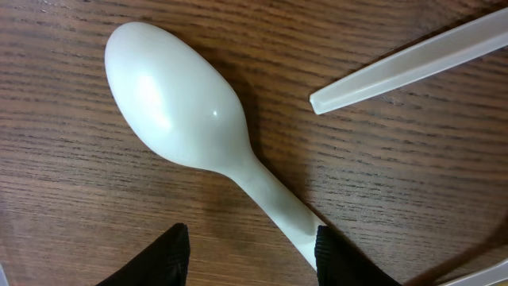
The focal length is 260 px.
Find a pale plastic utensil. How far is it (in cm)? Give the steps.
Position in the image: (477, 38)
Edges: (406, 49), (419, 80)
Size in the image = sqrt((419 - 406)^2 + (80 - 49)^2) = 34 px
True size: about 1.1 cm
Depth = focal length * true size / size in the image = 260 * 1.1 / 34 = 8.4 cm
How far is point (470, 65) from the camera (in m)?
0.083
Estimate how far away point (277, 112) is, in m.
0.088
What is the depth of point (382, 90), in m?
0.085
